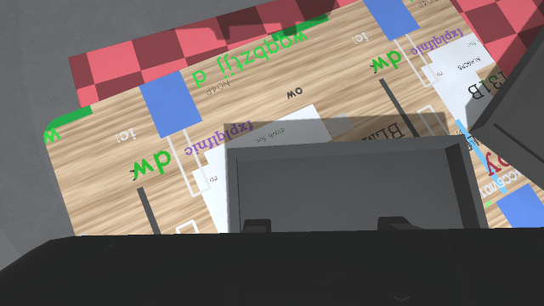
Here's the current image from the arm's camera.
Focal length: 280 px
The lateral offset of the tray at [355, 184] from the gripper fingertips is 2.0 in right.
The lateral offset of the point at [455, 55] from the gripper fingertips is 6.5 in right.
The lateral offset of the point at [240, 58] from the gripper fingertips is 2.0 in left.
Distance from the fingertips to the point at [323, 201]: 5.0 in.
Along the tool axis, the tray at [355, 184] sits beyond the tool tip by 5.0 in.
Depth-wise, along the approach, the point at [240, 58] lies in front of the fingers by 7.1 in.
